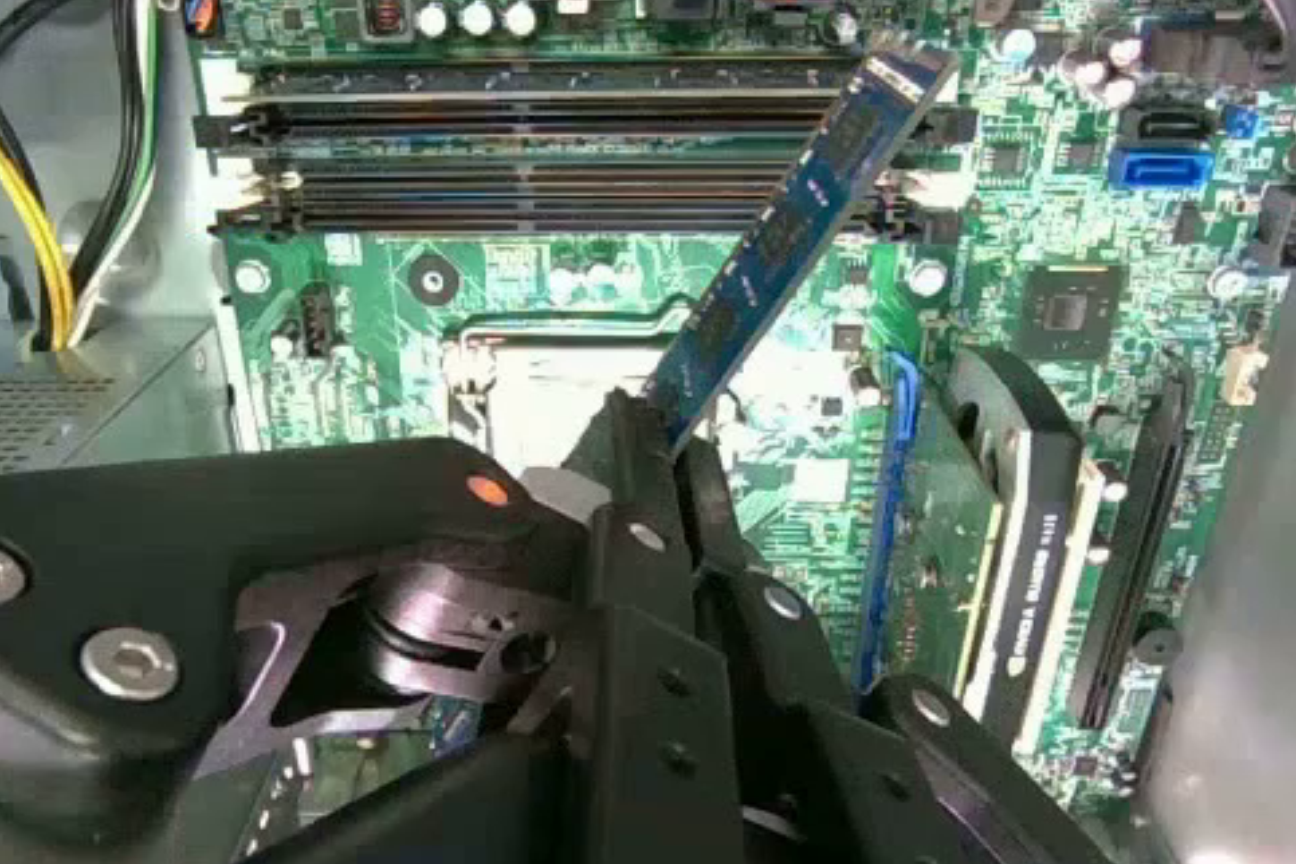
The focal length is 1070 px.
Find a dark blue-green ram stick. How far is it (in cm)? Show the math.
Location: (889, 89)
Edge pixels: (660, 412), (920, 50)
Apparent size = √((920 - 660)² + (412 - 50)²) = 446 px
True size ≈ 6.3 cm
Depth = focal length × true size / apparent size = 1070 × 6.3 / 446 = 15.1 cm
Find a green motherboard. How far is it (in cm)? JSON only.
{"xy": [460, 264], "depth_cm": 24.4}
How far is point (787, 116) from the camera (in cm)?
22.2
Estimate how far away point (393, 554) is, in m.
0.104
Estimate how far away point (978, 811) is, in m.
0.110
